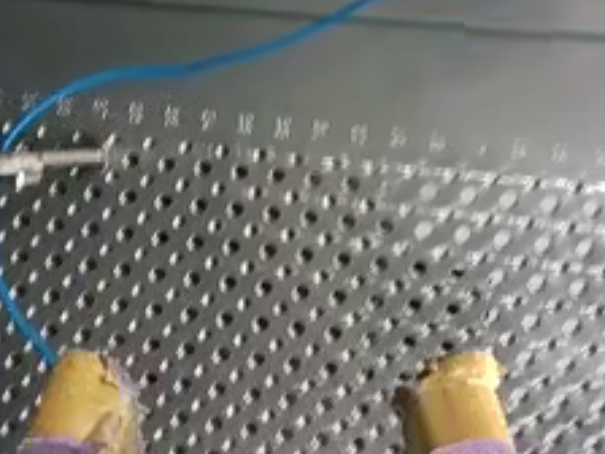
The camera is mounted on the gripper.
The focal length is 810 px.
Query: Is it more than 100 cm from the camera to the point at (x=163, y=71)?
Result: no
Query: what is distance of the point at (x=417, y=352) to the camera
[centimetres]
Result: 43.3 cm
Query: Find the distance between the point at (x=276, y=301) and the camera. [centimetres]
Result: 43.7 cm
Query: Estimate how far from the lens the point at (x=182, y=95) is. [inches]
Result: 17.0 in
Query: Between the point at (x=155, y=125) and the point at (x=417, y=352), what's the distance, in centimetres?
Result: 18.5 cm
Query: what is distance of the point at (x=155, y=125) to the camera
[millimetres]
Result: 434 mm
